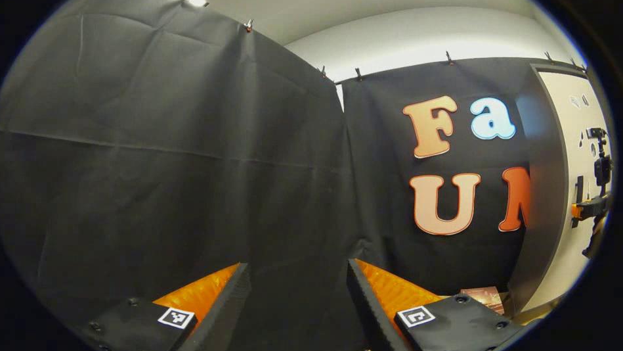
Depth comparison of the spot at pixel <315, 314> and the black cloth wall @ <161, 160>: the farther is the spot at pixel <315, 314>.
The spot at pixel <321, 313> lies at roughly seventy-five centimetres from the camera.
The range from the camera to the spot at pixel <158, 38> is thirty-two centimetres.
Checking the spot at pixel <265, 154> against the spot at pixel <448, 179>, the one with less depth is the spot at pixel <265, 154>.
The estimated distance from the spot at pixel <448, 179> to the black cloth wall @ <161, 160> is one hundred six centimetres.
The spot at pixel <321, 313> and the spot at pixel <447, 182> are eighty-eight centimetres apart.
